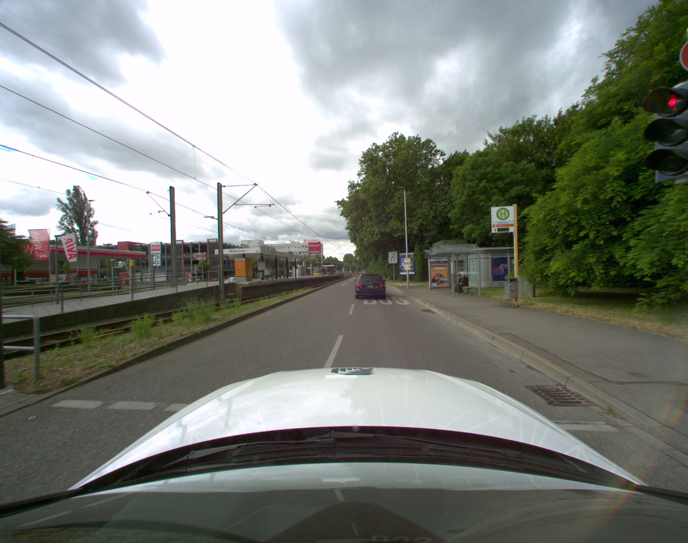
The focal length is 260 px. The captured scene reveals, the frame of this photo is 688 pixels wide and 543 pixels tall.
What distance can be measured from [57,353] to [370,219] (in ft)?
110

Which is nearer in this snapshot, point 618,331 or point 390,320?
point 618,331

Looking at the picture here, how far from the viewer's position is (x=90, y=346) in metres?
5.19

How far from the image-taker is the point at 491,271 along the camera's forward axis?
1874 centimetres

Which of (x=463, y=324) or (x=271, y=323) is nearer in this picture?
(x=463, y=324)

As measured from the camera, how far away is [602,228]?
7038 mm

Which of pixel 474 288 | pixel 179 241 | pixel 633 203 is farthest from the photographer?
pixel 179 241

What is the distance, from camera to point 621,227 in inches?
274

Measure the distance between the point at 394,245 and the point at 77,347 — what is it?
121 feet

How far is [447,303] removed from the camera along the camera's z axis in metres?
10.6

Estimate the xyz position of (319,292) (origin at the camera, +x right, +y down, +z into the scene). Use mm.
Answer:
(-2208, 1681, 19323)

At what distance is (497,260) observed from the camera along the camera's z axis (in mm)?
18732

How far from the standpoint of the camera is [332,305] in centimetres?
1193

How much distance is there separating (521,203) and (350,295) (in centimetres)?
1899

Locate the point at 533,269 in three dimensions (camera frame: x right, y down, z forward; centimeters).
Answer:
(703, -2, 978)

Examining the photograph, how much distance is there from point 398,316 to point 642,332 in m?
5.57

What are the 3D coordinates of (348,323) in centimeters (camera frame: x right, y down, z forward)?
(-1, 156, 764)

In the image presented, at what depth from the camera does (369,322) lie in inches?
305

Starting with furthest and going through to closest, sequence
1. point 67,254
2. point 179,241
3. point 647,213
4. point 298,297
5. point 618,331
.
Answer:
1. point 179,241
2. point 67,254
3. point 298,297
4. point 647,213
5. point 618,331

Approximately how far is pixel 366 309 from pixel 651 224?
26.4 feet

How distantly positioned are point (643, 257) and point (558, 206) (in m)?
2.75

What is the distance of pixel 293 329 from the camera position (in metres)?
6.90

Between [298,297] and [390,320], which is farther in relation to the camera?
[298,297]
